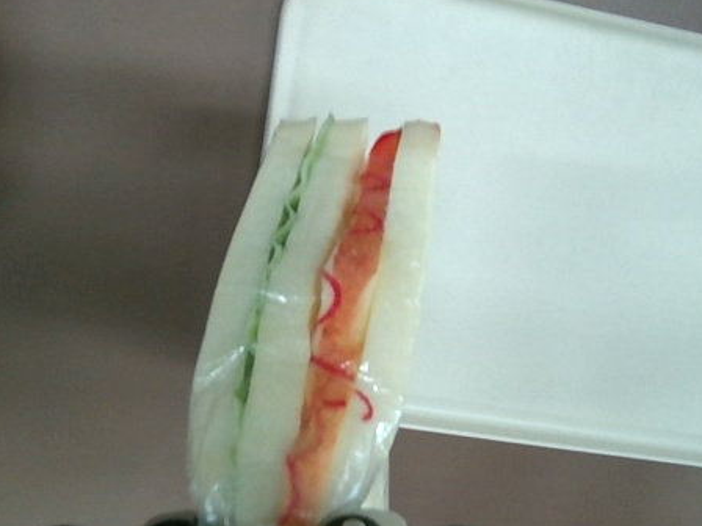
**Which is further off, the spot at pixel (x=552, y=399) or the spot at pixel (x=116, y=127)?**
The spot at pixel (x=552, y=399).

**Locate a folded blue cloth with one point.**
Not found.

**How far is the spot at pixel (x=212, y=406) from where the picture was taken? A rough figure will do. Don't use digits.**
Thirteen centimetres.

